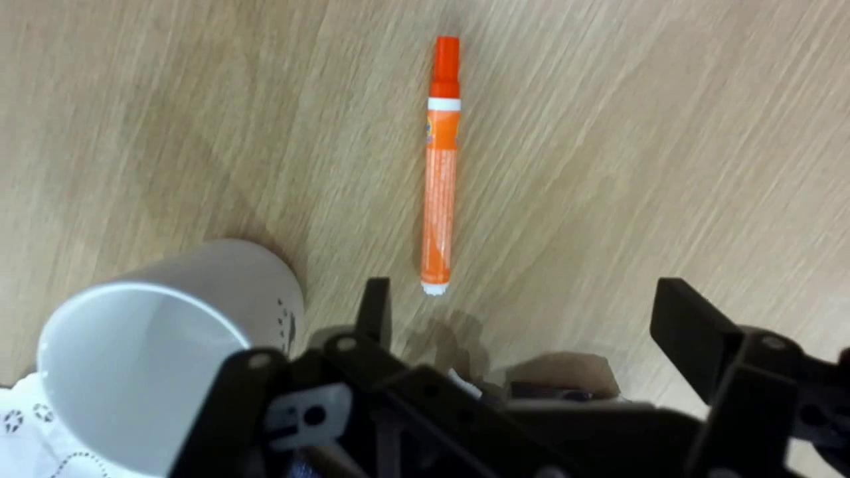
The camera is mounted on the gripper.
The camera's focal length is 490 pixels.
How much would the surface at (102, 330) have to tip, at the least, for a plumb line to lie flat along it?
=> 7°
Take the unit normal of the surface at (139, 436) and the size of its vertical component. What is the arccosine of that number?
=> 81°
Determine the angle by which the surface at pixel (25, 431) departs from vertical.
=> 81°
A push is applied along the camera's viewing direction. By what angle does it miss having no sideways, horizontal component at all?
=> 17°
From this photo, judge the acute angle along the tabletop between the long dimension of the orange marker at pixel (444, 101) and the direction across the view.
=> 87°
